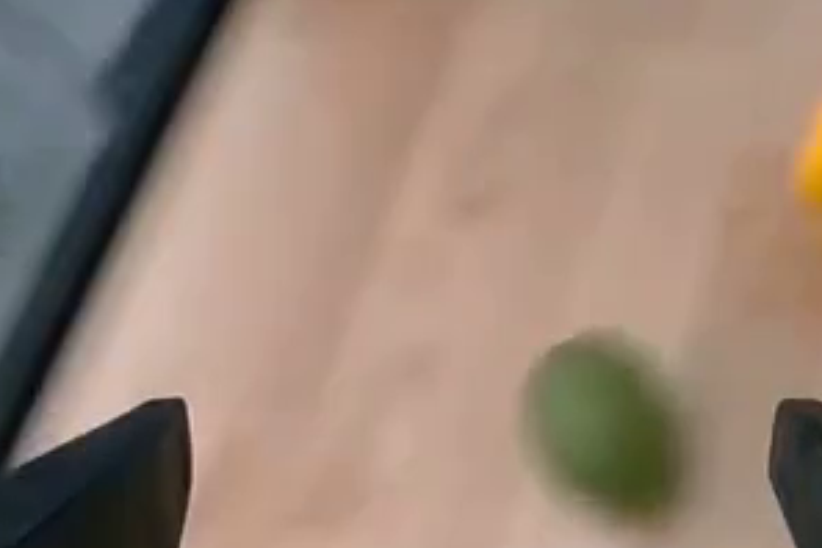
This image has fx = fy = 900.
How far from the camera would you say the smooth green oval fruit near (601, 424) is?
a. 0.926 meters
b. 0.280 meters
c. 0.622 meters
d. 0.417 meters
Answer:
b
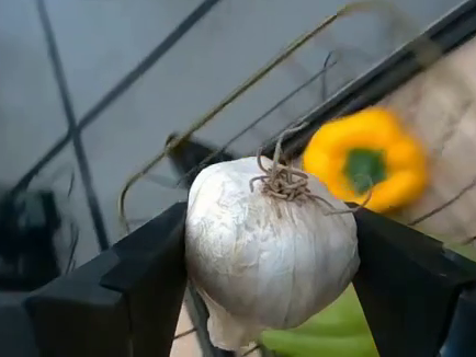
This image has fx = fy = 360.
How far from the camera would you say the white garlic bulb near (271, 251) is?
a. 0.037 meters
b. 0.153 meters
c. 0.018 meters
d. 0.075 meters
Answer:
d
